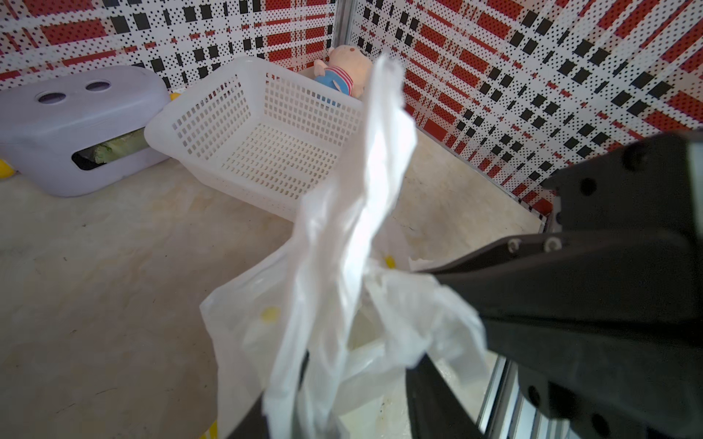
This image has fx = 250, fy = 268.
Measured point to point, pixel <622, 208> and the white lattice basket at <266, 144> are 513 mm apart.
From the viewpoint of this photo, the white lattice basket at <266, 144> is 499 mm away.
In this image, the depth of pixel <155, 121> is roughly 339 mm.
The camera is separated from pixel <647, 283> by 61 mm.
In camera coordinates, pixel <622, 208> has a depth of 84 mm.
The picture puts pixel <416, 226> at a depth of 488 mm.
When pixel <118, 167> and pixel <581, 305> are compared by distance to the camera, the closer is pixel <581, 305>.
